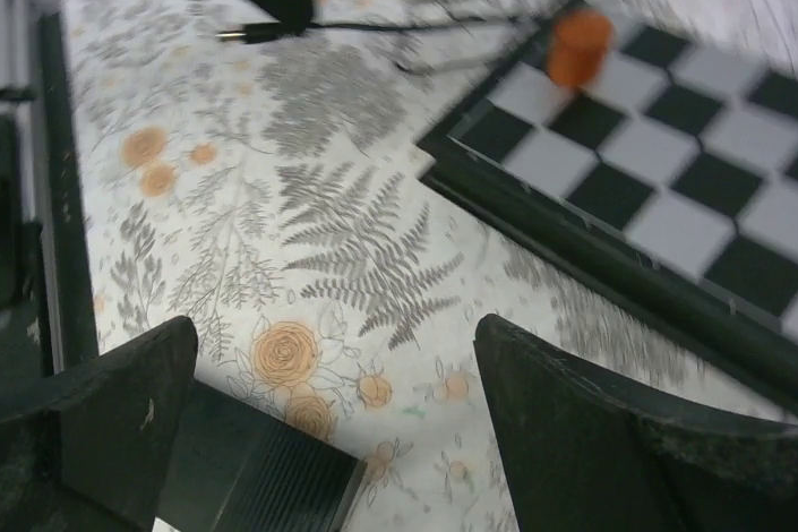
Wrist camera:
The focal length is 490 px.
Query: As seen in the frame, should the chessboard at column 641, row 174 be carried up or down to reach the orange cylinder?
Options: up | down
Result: up
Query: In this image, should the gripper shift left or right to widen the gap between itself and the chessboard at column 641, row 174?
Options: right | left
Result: left
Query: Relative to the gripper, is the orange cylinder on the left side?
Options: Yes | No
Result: No
